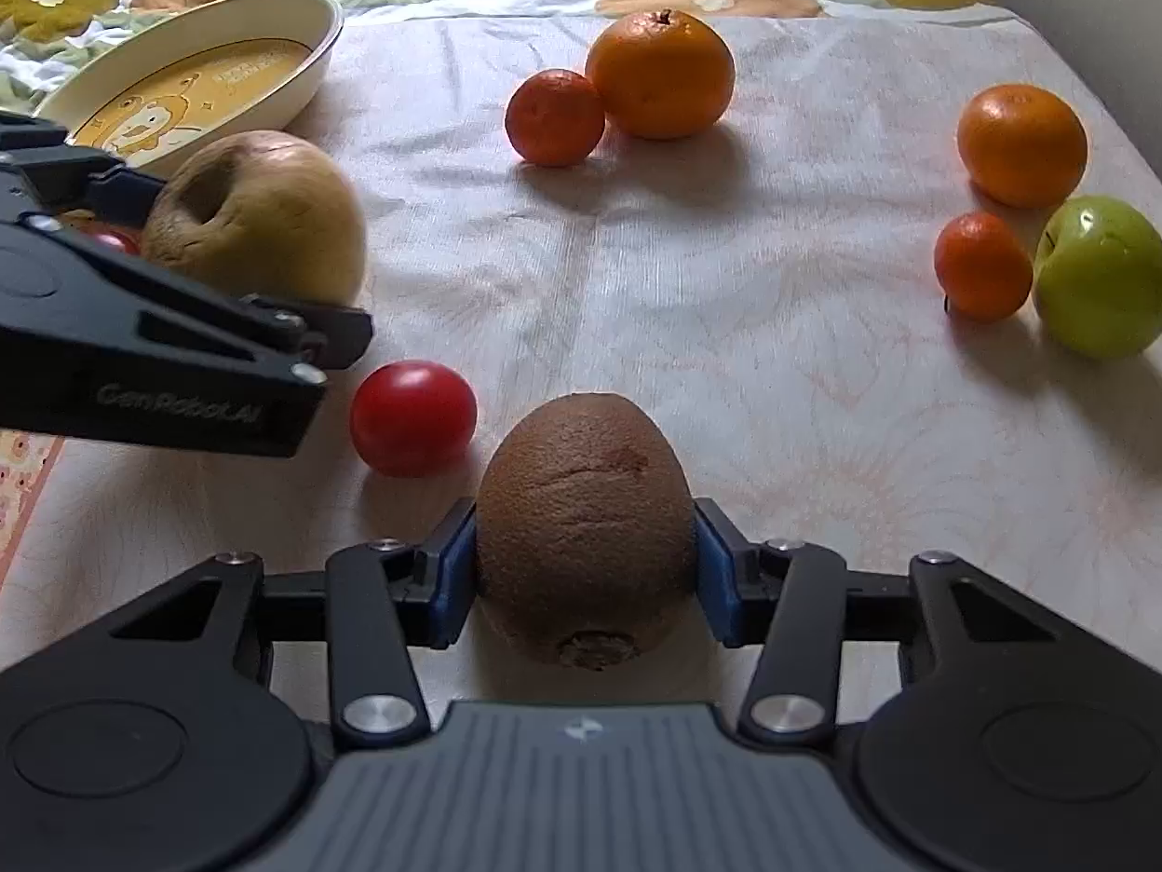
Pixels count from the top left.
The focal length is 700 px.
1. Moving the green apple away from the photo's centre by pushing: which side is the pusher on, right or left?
Left.
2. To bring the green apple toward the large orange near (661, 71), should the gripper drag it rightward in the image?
No.
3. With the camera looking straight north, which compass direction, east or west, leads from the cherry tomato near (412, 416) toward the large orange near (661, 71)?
East.
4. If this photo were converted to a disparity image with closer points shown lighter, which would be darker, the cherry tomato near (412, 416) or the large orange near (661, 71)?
The large orange.
